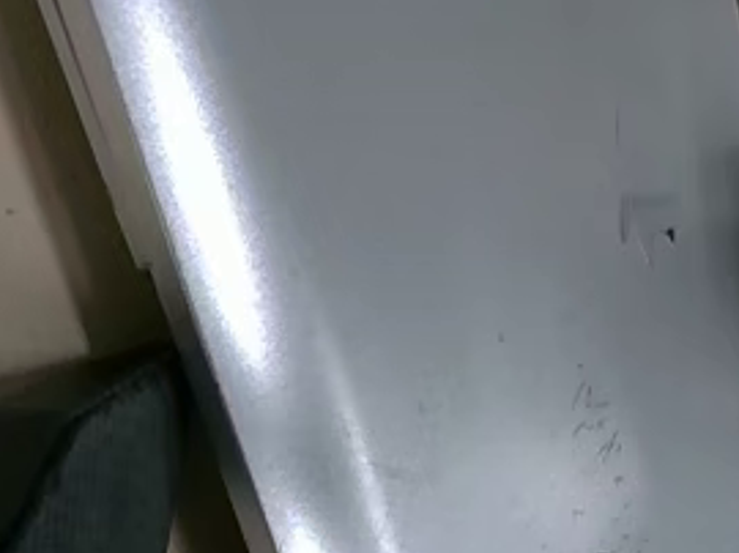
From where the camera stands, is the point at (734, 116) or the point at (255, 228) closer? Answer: the point at (255, 228)
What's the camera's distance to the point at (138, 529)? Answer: 0.081 meters
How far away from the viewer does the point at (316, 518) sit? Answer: 0.093 meters
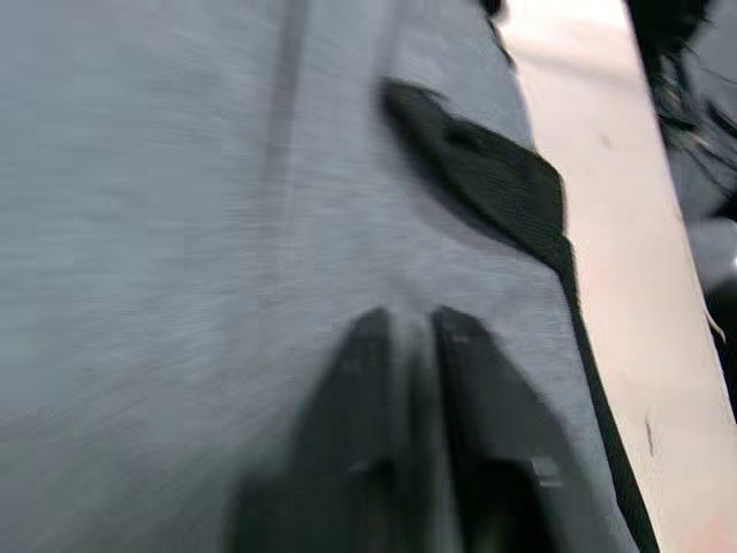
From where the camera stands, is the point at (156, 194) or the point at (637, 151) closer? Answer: the point at (156, 194)
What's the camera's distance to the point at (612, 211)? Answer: 0.180 meters
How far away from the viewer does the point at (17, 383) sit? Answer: 0.081 meters
